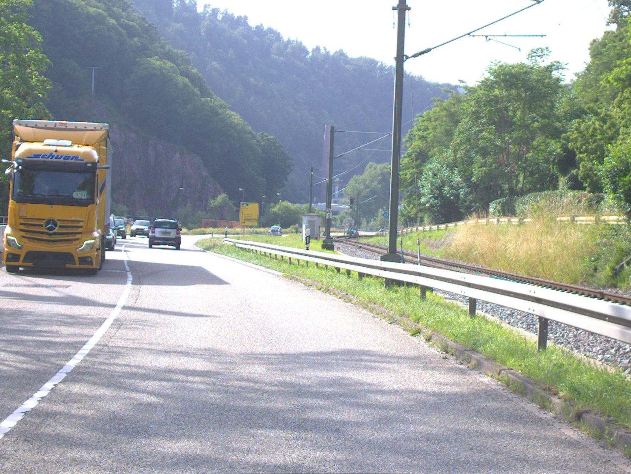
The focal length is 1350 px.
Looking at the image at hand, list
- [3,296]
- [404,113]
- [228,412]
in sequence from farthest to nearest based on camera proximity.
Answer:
[404,113] > [3,296] > [228,412]

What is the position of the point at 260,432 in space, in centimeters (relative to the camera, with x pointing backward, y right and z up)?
(-989, -40, -142)

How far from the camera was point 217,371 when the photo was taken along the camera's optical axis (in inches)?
539

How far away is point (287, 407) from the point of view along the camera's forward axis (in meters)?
11.1

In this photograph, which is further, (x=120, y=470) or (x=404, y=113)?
(x=404, y=113)

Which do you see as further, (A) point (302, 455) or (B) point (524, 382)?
(B) point (524, 382)

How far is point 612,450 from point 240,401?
136 inches

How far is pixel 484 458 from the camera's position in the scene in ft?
29.3

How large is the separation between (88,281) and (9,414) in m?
20.2

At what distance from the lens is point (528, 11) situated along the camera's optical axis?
3494 cm

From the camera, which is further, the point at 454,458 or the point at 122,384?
the point at 122,384

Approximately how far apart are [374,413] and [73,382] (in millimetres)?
3218

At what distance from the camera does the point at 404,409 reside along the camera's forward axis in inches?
441

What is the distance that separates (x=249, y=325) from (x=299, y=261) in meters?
22.9

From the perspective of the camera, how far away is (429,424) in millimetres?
10363

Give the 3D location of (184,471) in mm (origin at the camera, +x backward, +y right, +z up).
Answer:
(-8313, -804, -1431)

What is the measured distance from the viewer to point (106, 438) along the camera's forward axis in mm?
9521

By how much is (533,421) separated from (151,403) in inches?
126

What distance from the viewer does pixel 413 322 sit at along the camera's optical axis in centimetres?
1970

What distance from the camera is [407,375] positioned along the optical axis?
13637 millimetres

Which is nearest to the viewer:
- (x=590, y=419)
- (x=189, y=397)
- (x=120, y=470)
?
(x=120, y=470)

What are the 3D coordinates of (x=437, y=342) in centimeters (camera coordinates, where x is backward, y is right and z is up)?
(-1738, 156, -134)

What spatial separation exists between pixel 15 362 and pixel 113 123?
2425 centimetres
